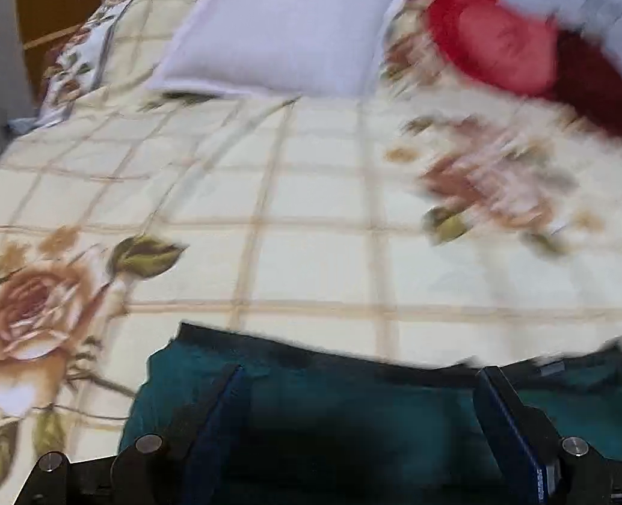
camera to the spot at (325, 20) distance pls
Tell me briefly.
Somewhere near 582 mm.
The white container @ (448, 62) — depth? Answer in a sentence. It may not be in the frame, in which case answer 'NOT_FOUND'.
NOT_FOUND
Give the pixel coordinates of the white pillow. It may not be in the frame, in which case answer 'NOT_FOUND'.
(281, 26)
